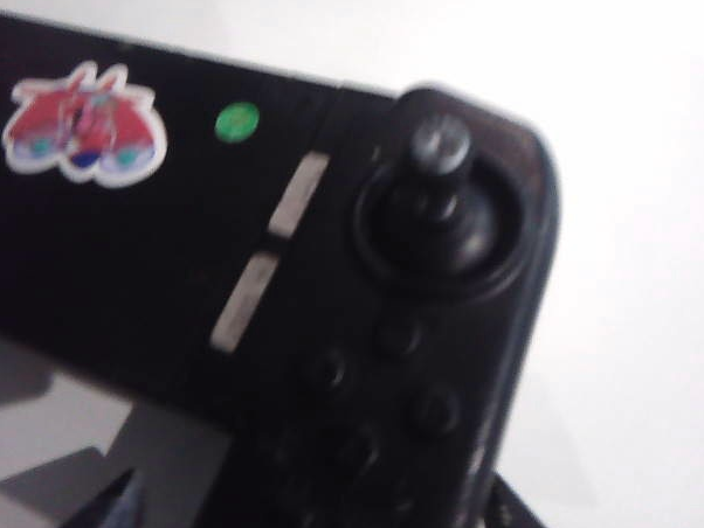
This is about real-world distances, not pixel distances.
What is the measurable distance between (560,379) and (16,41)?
0.15m

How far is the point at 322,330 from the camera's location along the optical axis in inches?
3.32

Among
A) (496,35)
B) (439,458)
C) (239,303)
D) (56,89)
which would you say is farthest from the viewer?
(496,35)

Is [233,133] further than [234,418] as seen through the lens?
Yes

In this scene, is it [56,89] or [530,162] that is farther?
[56,89]

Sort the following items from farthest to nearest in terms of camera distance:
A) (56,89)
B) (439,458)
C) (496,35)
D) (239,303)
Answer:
(496,35)
(56,89)
(239,303)
(439,458)

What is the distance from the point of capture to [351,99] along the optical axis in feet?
0.36

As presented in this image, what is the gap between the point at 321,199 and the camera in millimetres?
96

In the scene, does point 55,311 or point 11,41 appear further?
point 11,41

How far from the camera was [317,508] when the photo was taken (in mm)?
72

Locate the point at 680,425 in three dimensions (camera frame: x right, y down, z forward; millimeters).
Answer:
(63, 31, 102)

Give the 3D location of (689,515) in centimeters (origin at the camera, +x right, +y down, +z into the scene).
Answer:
(6.1, 4.6, 9.5)

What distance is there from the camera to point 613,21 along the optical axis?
146 millimetres

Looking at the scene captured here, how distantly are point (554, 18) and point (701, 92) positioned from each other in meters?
0.04

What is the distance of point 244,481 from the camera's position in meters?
0.08

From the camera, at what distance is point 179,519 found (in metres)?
0.11

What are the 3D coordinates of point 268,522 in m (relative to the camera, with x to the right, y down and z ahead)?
(-0.011, 0.035, 0.073)

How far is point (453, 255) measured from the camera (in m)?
0.08

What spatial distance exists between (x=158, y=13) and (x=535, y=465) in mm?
176

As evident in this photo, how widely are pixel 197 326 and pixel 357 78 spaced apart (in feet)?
0.30

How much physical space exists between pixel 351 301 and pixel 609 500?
0.06 metres

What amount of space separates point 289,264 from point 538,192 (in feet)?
0.14

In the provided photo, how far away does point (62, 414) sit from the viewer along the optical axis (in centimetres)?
12.5
